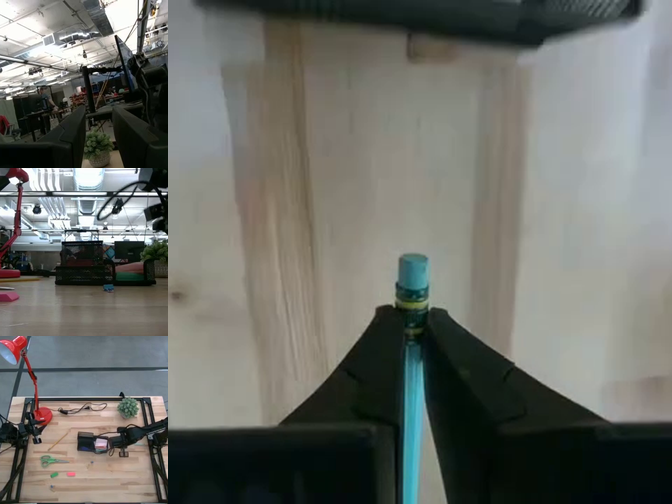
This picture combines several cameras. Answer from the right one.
1. Let me know the depth of the spot at (514,147). Report lengths in cm. Answer in a sentence.
That's 16.3 centimeters.
2. How far does the teal pen at pixel (410,286) lie from the point of view of this shot? Report lengths in cm. Answer in a sentence.
It's roughly 10.1 centimeters from the lens.
3. Roughly how far is the teal pen at pixel (410,286) from the spot at (514,147) in the actual scene? Report lengths in cm. Tell me briefly.
Around 8.3 centimeters, point to point.
4. quick check: the spot at (651,64) or the spot at (483,418) closer to cam? Answer in a sentence.
The spot at (483,418) is closer.
5. What's the distance to the spot at (641,186) from the camera position? Report lengths in cm. Tell me briefly.
18.1 centimeters from the camera.
6. How far is the spot at (455,198) from where the picture was taken? Report lengths in cm. Answer in a sentence.
The spot at (455,198) sits about 16.2 centimeters away.
7. Range to the spot at (489,234)? Report lengths in cm. Tell me briefly.
Looks like 17.0 centimeters.
8. How far does the camera sit from the spot at (403,157)? Report lengths in cm. Answer in a sentence.
The camera is 15.3 centimeters from the spot at (403,157).
